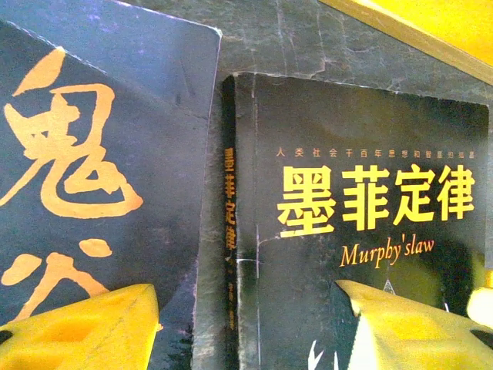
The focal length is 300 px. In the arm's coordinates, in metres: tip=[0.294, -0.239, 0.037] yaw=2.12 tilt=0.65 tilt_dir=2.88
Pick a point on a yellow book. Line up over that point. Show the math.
Yellow book: at (451, 30)
Spot straight below the gripper: (220, 279)
Offset right in the image ≈ 0.129 m
Offset up in the image ≈ 0.113 m
Image right, in the arm's axes = (cos(yaw), sin(yaw)) = (cos(2.12), sin(2.12)) = (-0.522, 0.853)
Image up, in the arm's axes = (-sin(yaw), cos(yaw)) = (-0.853, -0.522)
Move = offset right × image right + offset up × image up = 0.129 × (-0.522, 0.853) + 0.113 × (-0.853, -0.522) = (-0.164, 0.051) m
Target = tip + move = (0.294, -0.239) + (-0.164, 0.051) = (0.130, -0.188) m
Length of the move = √((-0.164)² + 0.051²) = 0.172 m
Lined up before moving (within 0.02 m)? 0.172 ≥ 0.02, so no
